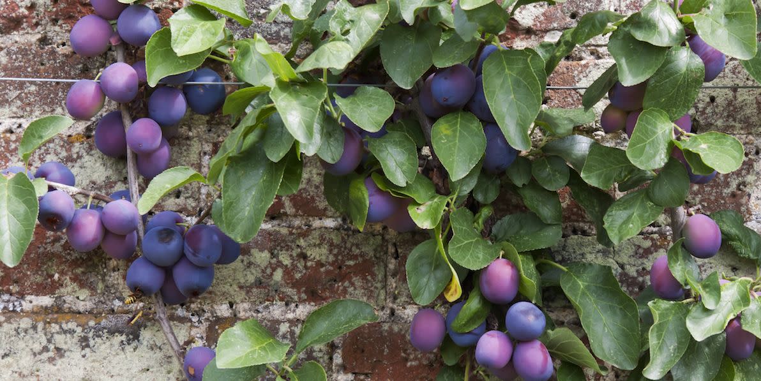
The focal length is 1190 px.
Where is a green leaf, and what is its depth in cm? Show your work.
Position in the image: (604, 313)
Opposite edges: (577, 263), (633, 368)
Size in pixels = √((633 − 577)² + (368 − 263)²) = 119 px
True size ≈ 9.6 cm
Distance = focal length × true size / size in pixels = 1190 × 9.6 / 119 = 96.0 cm
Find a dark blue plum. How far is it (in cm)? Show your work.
Position in the image: (497, 150)
Opposite edges: (492, 123), (500, 173)
Size in pixels = √((500 − 492)² + (173 − 123)²) = 51 px
True size ≈ 4.2 cm
Distance = focal length × true size / size in pixels = 1190 × 4.2 / 51 = 98.0 cm
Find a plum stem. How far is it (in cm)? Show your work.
Position in the image: (141, 226)
Opposite edges: (115, 46), (179, 366)
Size in pixels = √((179 − 115)² + (366 − 46)²) = 326 px
True size ≈ 28.2 cm
Distance = focal length × true size / size in pixels = 1190 × 28.2 / 326 = 102.9 cm
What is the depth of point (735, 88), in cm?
106.3
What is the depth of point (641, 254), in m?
1.05
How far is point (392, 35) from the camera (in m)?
0.97
